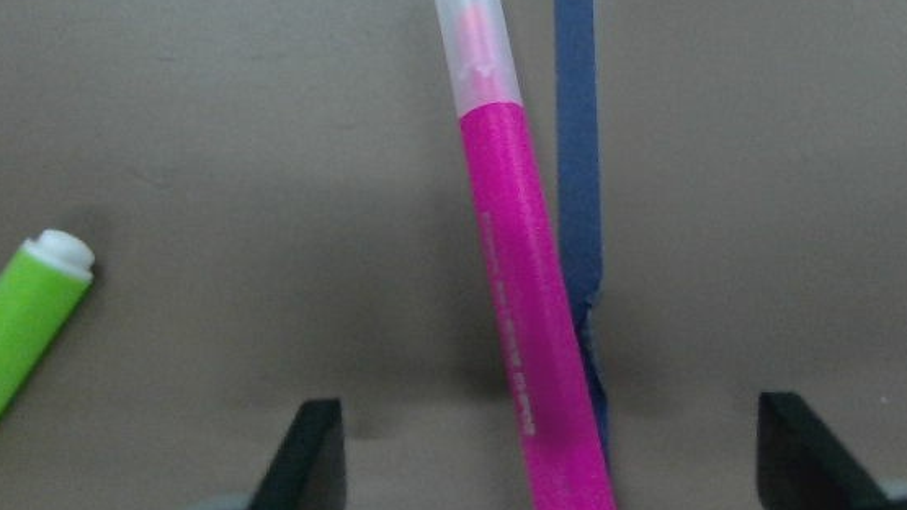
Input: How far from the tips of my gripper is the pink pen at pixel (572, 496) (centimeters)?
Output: 1.6 centimeters
